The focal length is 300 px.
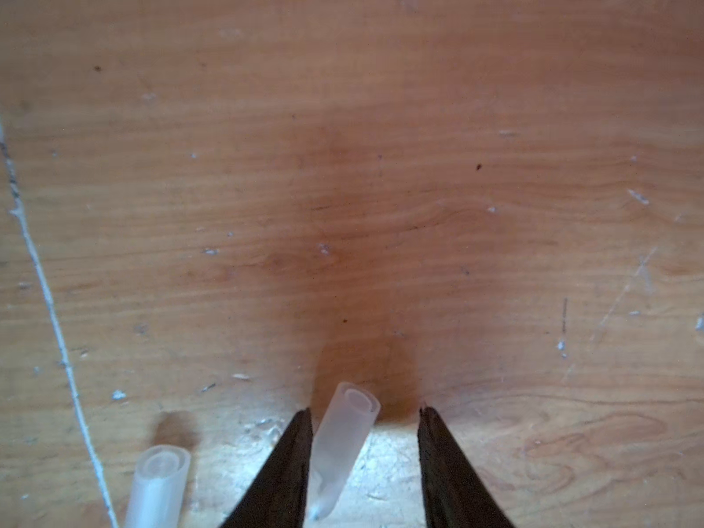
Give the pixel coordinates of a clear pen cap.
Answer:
[342,443]

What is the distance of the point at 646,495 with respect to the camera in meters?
0.107

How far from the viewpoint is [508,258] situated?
0.098m

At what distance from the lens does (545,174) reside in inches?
3.74

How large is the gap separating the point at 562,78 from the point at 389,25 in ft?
0.193

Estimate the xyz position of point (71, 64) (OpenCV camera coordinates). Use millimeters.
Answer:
(-87, -58, 95)

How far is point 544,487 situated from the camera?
0.107 meters

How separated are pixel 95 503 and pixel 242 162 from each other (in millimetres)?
123

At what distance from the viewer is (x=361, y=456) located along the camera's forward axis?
0.352 feet

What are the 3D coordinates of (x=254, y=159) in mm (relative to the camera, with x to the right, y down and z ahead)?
(-31, -32, 97)

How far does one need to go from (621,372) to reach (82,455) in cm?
19.2

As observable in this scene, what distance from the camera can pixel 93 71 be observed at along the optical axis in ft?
0.311

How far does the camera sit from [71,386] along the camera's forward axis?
106 mm

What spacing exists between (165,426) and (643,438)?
17.1cm

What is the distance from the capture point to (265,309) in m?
0.102
